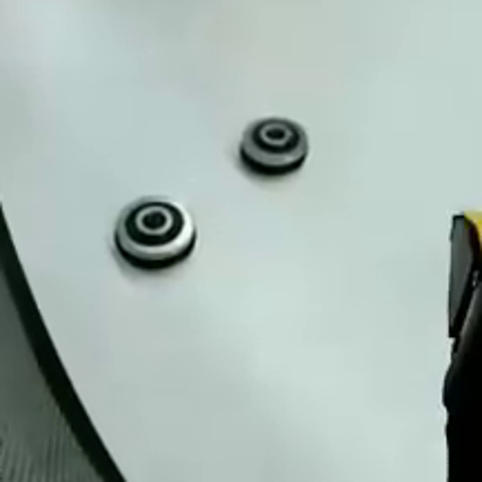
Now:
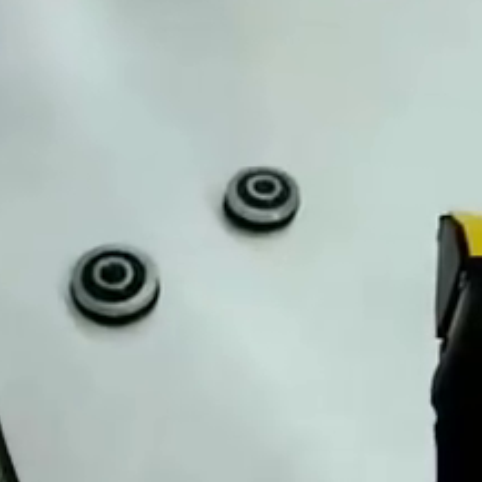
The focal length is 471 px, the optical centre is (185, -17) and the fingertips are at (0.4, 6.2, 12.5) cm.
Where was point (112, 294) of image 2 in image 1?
[154, 239]
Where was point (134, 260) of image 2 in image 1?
[172, 208]
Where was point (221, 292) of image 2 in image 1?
[245, 236]
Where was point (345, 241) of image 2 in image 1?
[352, 179]
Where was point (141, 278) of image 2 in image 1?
[179, 224]
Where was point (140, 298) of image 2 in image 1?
[180, 241]
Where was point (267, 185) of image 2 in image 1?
[278, 132]
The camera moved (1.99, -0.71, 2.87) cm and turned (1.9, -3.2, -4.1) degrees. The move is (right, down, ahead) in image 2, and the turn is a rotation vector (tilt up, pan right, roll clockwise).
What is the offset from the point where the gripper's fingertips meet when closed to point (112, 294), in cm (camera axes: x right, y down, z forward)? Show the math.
Same point in image 1: (154, 239)
Lens distortion: too large to triangulate
Estimated depth ≈ 17.9 cm
Right of the camera ≈ -3.3 cm
Down from the camera ≈ 14.2 cm
Offset = (right, down, depth) − fingertips = (-3.3, 14.2, 17.9) − (0.4, 6.2, 12.5) = (-3.7, 8.0, 5.4) cm
Would the fingertips close on that exact spot? no
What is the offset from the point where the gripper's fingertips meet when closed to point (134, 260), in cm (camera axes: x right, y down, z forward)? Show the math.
Same point in image 1: (172, 208)
Lens distortion: too large to triangulate
Estimated depth ≈ 19.8 cm
Right of the camera ≈ -2.5 cm
Down from the camera ≈ 13.4 cm
Offset = (right, down, depth) − fingertips = (-2.5, 13.4, 19.8) − (0.4, 6.2, 12.5) = (-2.9, 7.2, 7.3) cm
Would the fingertips close on that exact spot? no
